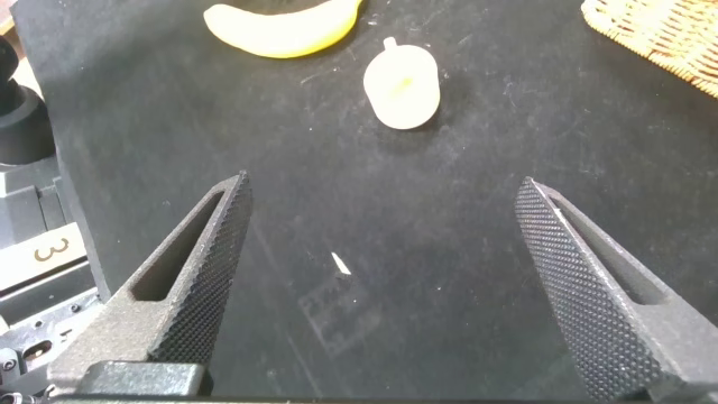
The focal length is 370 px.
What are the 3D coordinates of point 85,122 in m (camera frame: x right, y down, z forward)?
(-0.322, -0.098, 0.430)

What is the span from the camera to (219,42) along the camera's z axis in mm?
407

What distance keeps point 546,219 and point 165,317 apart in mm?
106

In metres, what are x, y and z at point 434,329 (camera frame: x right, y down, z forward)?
(0.052, 0.082, 0.242)

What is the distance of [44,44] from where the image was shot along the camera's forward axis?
0.52 m

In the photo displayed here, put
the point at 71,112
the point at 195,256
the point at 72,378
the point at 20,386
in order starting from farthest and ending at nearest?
1. the point at 71,112
2. the point at 20,386
3. the point at 195,256
4. the point at 72,378

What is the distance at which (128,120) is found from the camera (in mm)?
408

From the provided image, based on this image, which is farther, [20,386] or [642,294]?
[20,386]

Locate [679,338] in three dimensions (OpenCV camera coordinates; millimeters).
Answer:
(63, 26, 71)

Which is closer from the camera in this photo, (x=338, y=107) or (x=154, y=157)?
(x=338, y=107)

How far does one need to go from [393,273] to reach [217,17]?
32.8 centimetres

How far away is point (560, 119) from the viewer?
0.26 metres

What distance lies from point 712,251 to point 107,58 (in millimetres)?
619

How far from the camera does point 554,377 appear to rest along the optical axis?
0.21 m

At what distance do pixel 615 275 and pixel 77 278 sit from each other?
0.50 m

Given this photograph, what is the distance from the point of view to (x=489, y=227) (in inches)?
9.99

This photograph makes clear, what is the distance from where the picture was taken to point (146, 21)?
461mm

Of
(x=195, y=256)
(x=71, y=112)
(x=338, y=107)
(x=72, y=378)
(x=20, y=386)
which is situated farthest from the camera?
(x=71, y=112)

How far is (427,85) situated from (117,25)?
0.45m

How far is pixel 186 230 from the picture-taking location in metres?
0.11

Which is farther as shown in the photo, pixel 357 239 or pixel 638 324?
pixel 357 239

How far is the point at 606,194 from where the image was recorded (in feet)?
0.78

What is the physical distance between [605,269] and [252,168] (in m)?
0.30
